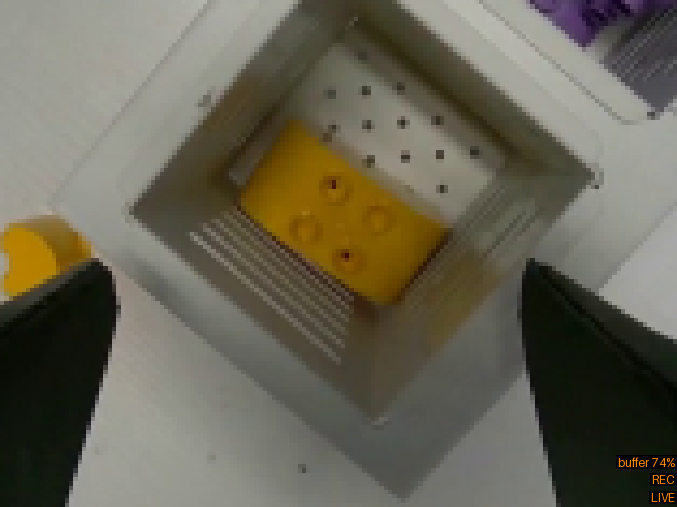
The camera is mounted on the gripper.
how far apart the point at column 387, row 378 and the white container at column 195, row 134 7.5cm.
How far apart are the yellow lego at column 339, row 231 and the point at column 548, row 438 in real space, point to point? 11.6cm.
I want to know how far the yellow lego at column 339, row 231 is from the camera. 23.5cm.
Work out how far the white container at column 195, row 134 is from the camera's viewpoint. 17.0cm.
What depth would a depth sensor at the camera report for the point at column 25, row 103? 29.9cm.
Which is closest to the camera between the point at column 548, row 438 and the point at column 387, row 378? The point at column 548, row 438.
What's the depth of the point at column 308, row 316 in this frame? 20.4cm.
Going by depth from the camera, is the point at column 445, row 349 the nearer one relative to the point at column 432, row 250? Yes.
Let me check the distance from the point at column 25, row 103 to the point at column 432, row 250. 17.3cm.
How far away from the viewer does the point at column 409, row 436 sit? 17.5cm.
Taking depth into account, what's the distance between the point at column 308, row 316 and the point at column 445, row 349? 4.6cm.
